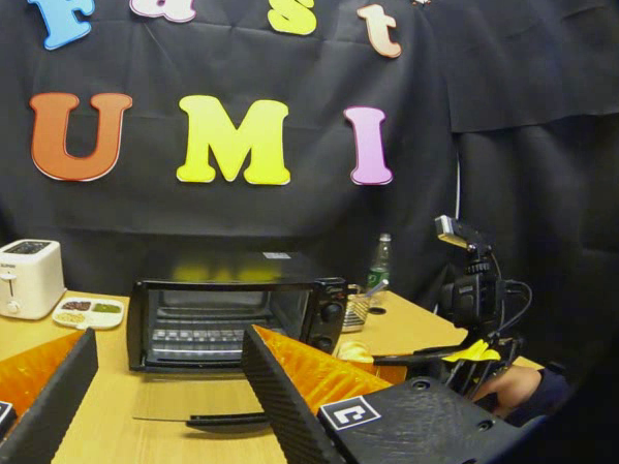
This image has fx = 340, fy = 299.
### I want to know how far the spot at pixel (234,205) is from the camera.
0.903 metres.

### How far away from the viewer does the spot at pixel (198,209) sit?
0.866 metres.

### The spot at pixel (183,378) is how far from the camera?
0.444 metres.

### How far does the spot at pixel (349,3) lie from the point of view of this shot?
1.017 metres.

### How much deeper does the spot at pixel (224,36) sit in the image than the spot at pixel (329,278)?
0.355 metres.

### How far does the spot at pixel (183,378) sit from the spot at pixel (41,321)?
0.324 metres.

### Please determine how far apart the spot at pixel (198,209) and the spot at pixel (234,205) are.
0.100 metres.

